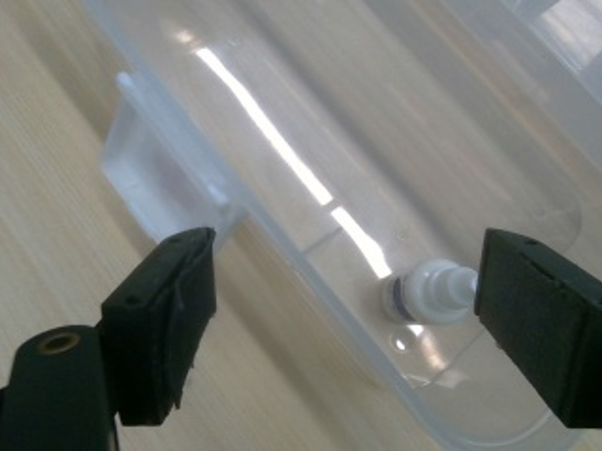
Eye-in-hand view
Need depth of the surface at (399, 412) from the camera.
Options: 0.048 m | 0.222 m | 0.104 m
0.222 m
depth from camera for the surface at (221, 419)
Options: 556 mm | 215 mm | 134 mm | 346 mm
215 mm
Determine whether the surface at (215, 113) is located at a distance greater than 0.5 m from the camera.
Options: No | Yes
No
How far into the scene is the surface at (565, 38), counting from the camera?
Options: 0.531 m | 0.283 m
0.283 m
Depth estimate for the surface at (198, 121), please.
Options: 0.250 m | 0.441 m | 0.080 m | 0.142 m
0.250 m
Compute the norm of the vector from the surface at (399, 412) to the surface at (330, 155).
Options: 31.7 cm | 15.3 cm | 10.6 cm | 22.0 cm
15.3 cm
